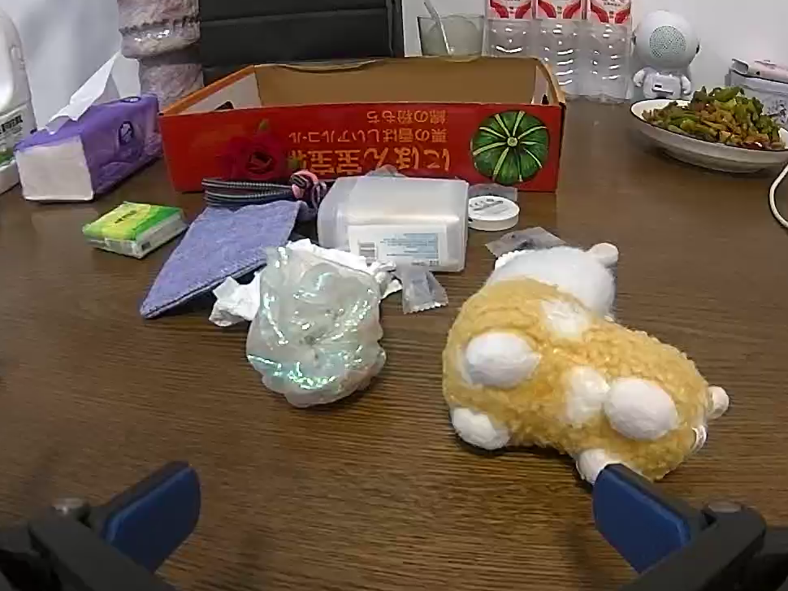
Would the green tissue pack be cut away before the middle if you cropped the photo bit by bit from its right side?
no

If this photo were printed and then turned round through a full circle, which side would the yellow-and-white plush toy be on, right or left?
right

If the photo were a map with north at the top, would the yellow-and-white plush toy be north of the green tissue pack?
no

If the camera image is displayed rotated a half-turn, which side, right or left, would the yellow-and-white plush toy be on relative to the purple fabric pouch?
left

